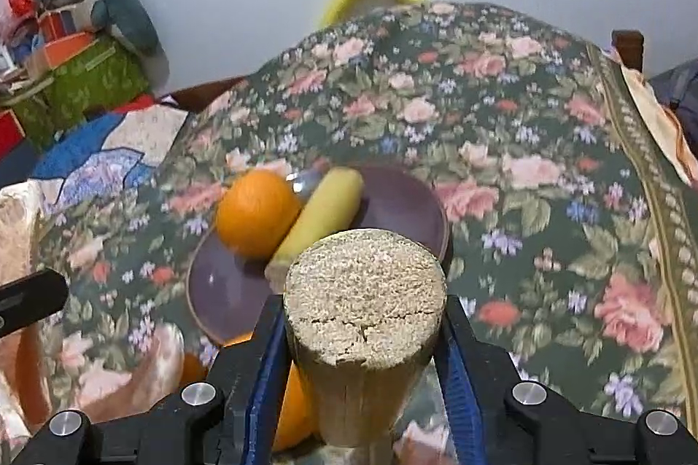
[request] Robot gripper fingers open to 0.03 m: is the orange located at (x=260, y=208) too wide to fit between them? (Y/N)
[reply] Y
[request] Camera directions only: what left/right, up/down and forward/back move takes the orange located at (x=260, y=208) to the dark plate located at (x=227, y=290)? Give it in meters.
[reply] Left by 0.028 m; down by 0.061 m; forward by 0.007 m
